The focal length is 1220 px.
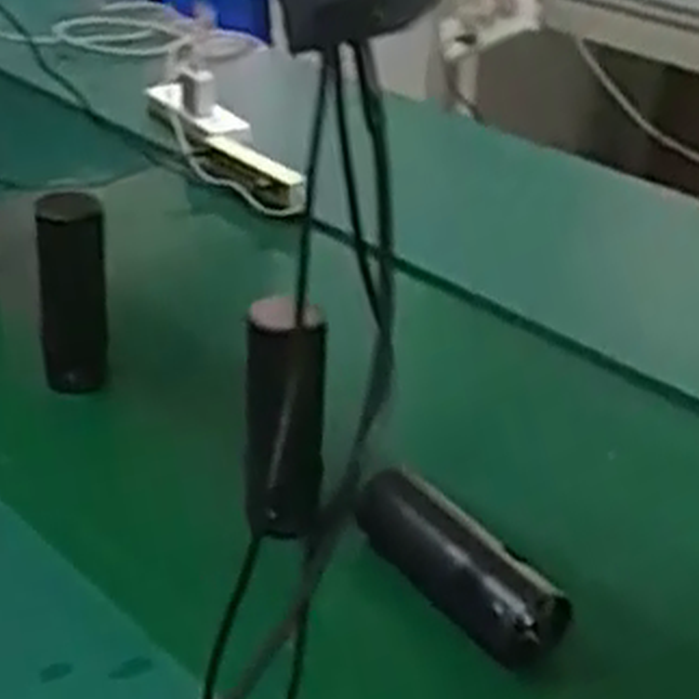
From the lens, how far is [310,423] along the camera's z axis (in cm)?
83.6

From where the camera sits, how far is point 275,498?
854 millimetres

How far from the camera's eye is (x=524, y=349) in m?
1.286

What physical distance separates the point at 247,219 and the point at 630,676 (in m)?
0.843

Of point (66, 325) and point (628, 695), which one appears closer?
point (628, 695)

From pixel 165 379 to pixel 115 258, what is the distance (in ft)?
0.566

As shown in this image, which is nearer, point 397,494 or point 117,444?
point 397,494

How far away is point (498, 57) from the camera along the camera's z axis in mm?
2209

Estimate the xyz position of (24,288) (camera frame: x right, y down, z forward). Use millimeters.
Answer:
(-373, -69, 1381)

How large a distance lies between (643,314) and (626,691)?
85.8 centimetres

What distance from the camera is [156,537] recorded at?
157.8 centimetres

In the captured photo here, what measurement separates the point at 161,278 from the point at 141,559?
1.206ft

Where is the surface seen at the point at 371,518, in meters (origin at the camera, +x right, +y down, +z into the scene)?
(0.015, 0.118, 0.841)

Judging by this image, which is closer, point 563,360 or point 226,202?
point 563,360

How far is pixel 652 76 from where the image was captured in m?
2.607

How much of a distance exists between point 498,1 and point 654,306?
804 mm

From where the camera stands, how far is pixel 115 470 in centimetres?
154.9

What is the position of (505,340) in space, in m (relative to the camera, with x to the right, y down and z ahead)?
(0.162, -0.008, 1.281)

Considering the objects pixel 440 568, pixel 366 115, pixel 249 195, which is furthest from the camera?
pixel 249 195

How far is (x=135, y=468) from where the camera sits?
1.539m

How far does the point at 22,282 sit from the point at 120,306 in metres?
0.212

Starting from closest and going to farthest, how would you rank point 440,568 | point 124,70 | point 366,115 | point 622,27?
point 366,115
point 440,568
point 124,70
point 622,27

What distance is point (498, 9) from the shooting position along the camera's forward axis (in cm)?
215.2
